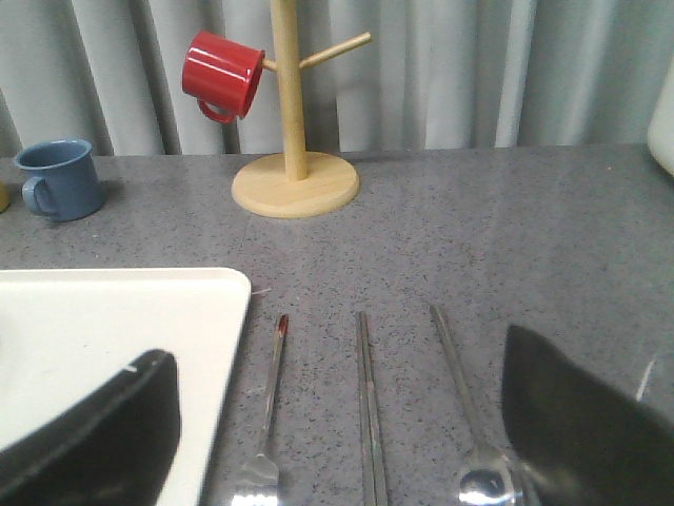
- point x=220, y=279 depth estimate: 451 millimetres.
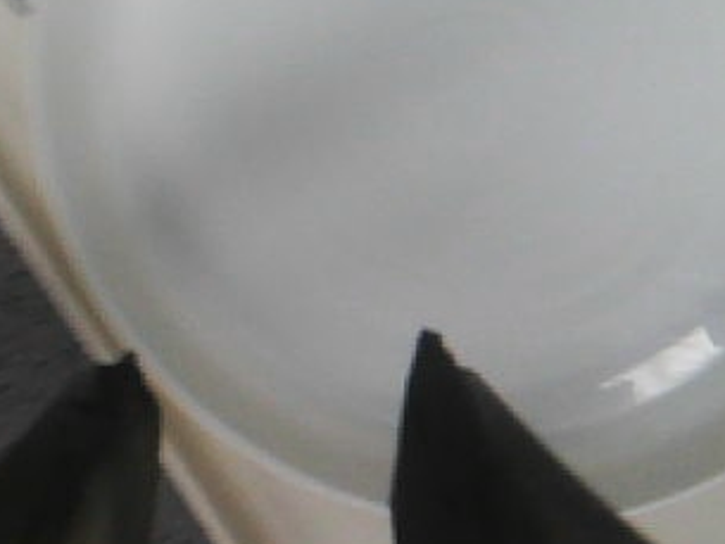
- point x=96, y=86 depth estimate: 255 millimetres.
